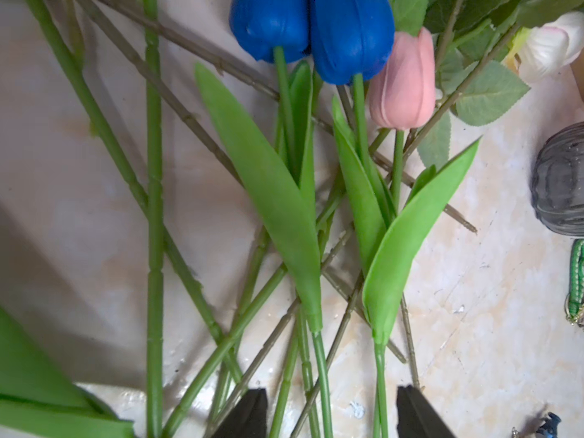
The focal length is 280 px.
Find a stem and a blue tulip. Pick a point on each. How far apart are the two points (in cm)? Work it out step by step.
Stem: at (286, 106), depth ≈ 12.4 cm
Blue tulip: at (266, 23), depth ≈ 10.8 cm
Offset across the image ≈ 2.3 cm
Depth offset = 12.4 − 10.8 = 1.6 cm
Distance = √(offset across the image² + depth offset²) = √(2.3² + 1.6²) = 2.8 cm
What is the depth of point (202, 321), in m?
0.140
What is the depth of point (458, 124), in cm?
22.0
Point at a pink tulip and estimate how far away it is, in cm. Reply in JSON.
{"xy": [402, 94], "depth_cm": 13.5}
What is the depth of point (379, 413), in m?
0.196
